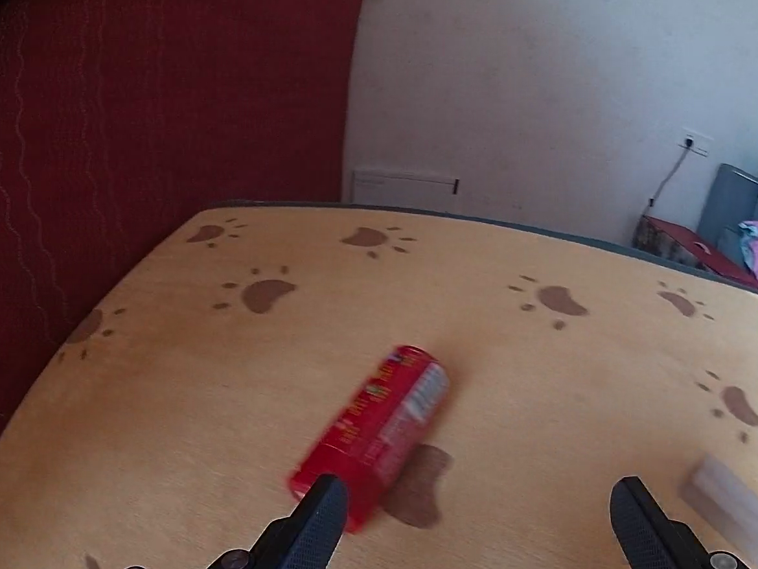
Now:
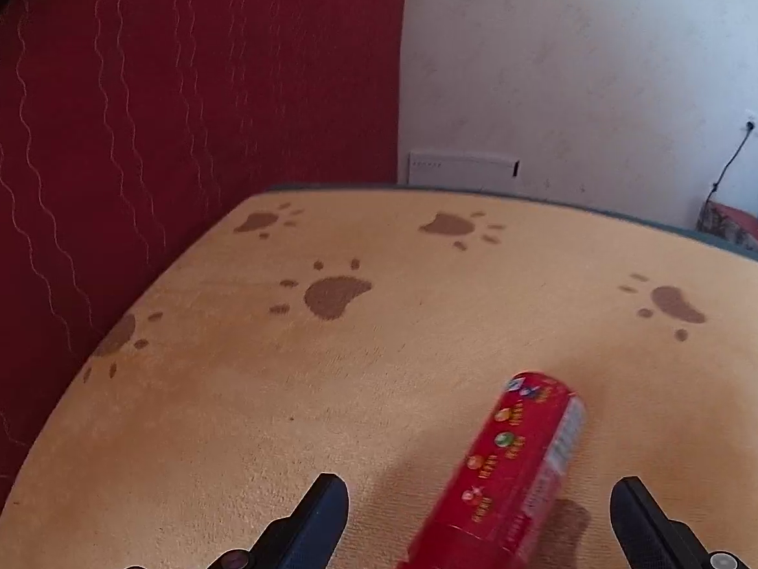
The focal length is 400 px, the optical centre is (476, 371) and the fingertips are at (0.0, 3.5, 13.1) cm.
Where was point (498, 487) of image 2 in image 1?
[366, 422]
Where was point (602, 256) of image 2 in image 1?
[497, 261]
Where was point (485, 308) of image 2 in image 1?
[385, 304]
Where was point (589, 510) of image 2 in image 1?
[451, 454]
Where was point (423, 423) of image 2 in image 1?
[325, 387]
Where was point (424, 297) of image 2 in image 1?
[338, 295]
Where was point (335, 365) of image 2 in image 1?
[262, 346]
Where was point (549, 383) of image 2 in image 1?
[416, 353]
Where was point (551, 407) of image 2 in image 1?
[414, 369]
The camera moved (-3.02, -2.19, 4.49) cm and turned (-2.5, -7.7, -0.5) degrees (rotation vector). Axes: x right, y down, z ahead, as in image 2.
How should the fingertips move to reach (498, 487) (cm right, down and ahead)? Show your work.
Same point in image 1: (366, 422)
Lens distortion: small
With the camera's turn undone = (366, 422) rotated by (2.5, 7.7, 0.5) degrees = (422, 402)
Shift in y = 402 - 487 = -85 px
Pixels from centre = 402 - 371 = 31 px
Depth = (focal length × move down - pixels from centre × move ahead) / shift = (400 × (-2.19) - 31 × 4.49) / (-85) = (-876 - 139.19) / (-85) = -1015.19 / (-85) = 11.9 cm
Right of the camera = (x - centre x) × depth / focal length = (498 - 476) × 11.9 / 400 = 0.7 cm
Down from the camera = (y - centre y) × depth / focal length = (487 - 371) × 11.9 / 400 = 3.5 cm
From the fingertips = (right, down, depth) - fingertips = (0.7, 3.5, 11.9) - (0.0, 3.5, 13.1) = (0.7, 0.0, -1.2) cm
Between the fingers? yes
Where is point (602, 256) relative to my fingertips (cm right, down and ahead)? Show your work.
Same point in image 1: (497, 261)
Lens distortion: too large to triangulate
Depth ≈ 28.4 cm
Right of the camera ≈ 9.5 cm
Down from the camera ≈ -8.7 cm
From the fingertips = (right, down, depth) - fingertips = (9.5, -8.7, 28.4) - (0.0, 3.5, 13.1) = (9.5, -12.2, 15.3) cm
Between the fingers? no
